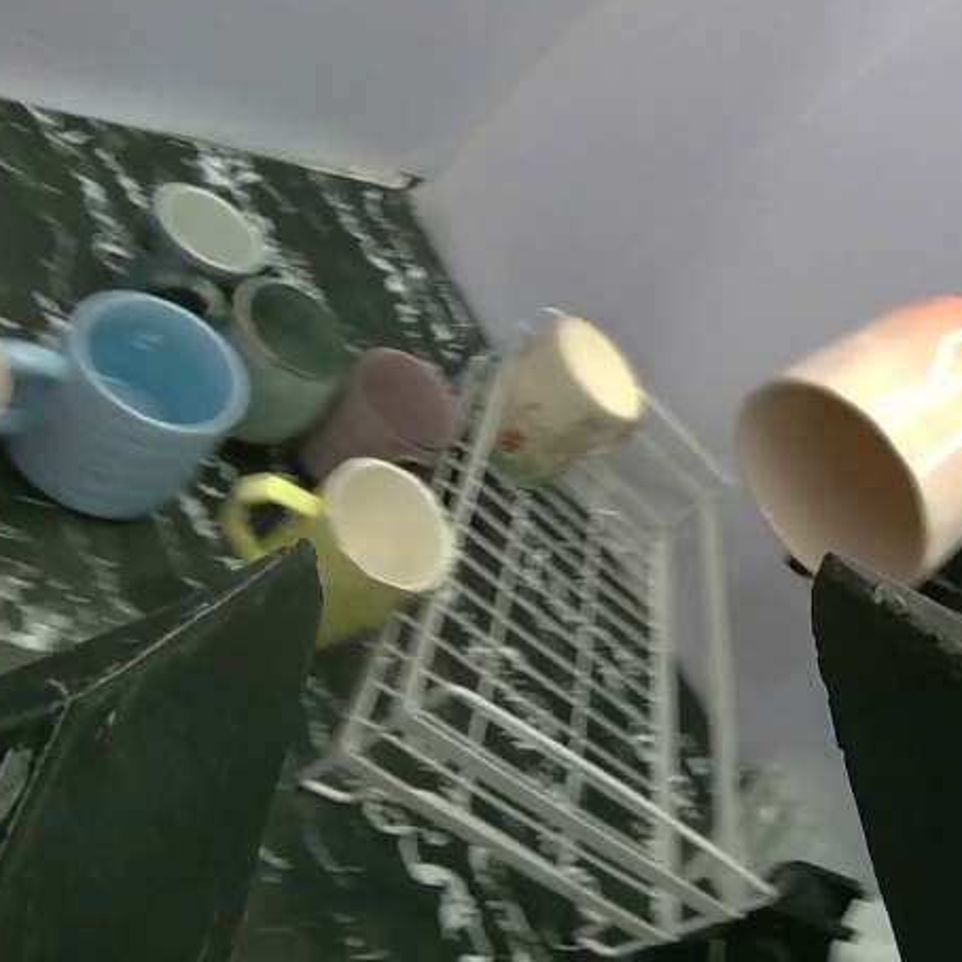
**Is the blue mug at (113,420)'s center x pixel coordinate greater than the yellow-green mug at (382,537)'s?**
No

**Would panning the wrist camera slightly left bring the blue mug at (113,420) nearer the image centre?**
Yes

**Would it be incorrect to say the peach mug at (918,426) sits farther from the lens than the yellow-green mug at (382,537)?**
Yes

**Would the peach mug at (918,426) sit on the left once the photo is rotated through 180 degrees?**
Yes

**If the yellow-green mug at (382,537) is handed over to where the peach mug at (918,426) sits, which way does it travel in the image, left or right?**
Right

**If an ultrasonic sensor beside the lens pinged both, which echo would return last: the peach mug at (918,426) or the yellow-green mug at (382,537)?**
The yellow-green mug

